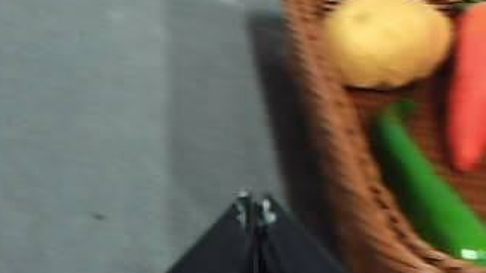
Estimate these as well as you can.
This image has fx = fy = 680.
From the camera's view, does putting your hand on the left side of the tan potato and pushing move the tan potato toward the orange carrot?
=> yes
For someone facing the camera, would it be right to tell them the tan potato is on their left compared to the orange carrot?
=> no
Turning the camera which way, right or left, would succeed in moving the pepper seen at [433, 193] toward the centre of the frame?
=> right
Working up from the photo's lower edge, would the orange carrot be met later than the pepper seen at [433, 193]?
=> yes
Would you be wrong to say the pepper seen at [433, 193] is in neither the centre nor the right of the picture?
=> yes
